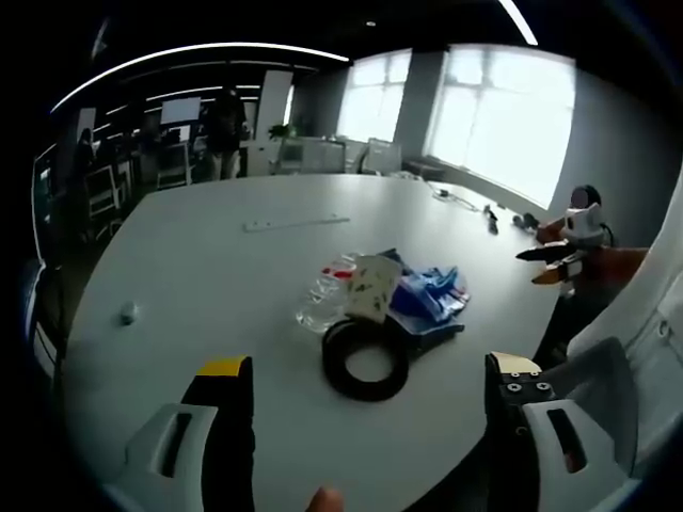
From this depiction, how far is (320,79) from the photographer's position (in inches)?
158.87

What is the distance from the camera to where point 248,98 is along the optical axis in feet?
13.119

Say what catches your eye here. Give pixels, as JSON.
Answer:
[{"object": "black coiled cable", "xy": [365, 357]}, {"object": "clear plastic bag", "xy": [326, 299]}]

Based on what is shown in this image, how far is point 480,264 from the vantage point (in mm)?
561

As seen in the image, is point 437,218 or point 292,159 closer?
point 437,218

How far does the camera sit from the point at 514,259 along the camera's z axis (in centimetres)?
65.3

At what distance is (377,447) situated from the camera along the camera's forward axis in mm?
171

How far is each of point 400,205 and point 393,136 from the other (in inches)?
104.25

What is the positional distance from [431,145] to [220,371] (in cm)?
306.3

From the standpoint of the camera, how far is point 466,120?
6.745 feet

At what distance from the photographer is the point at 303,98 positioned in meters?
4.717

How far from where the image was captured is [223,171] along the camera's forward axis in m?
2.147

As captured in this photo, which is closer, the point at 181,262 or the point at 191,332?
the point at 191,332

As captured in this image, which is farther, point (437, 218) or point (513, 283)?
point (437, 218)

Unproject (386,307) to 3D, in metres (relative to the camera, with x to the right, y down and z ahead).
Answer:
(0.030, 0.058, 0.290)

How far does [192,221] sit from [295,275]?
0.387 meters

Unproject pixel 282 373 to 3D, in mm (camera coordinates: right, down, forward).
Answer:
(-94, 127, 225)

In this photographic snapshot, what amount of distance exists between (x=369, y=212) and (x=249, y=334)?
1.814 feet
